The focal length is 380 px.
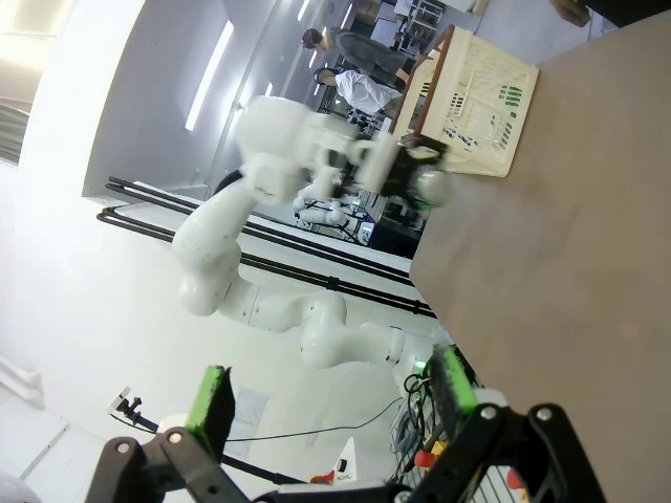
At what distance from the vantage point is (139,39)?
66.74 inches

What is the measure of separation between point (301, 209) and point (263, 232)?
5.908ft

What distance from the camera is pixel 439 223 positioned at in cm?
100.1

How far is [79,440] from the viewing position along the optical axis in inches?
78.57

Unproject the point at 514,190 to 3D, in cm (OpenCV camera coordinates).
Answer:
(32.9, -12.6, 63.5)

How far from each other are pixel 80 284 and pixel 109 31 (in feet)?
4.775

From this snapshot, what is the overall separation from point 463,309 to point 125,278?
5.972 feet

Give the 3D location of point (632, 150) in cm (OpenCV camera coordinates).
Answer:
(35.9, -13.1, 34.1)

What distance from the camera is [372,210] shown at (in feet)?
12.137

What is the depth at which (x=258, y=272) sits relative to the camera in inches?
68.08

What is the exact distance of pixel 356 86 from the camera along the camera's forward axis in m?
3.387

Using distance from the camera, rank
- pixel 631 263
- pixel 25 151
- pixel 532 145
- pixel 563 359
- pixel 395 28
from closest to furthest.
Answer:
pixel 631 263 → pixel 563 359 → pixel 532 145 → pixel 25 151 → pixel 395 28

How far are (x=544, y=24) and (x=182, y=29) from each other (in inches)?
106.95

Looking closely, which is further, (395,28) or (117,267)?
(395,28)

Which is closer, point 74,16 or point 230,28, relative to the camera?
point 74,16

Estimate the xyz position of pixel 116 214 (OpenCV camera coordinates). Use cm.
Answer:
(-102.8, -20.9, 156.4)

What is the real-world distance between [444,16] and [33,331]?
6897 millimetres

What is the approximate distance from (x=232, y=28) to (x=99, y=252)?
224.1cm

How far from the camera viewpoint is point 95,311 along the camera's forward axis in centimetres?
189.3

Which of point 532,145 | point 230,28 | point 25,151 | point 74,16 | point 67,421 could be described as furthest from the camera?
point 230,28

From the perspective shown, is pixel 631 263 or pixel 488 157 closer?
pixel 631 263

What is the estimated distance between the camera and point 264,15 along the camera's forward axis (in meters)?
3.347

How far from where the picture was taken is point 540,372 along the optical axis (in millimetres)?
418
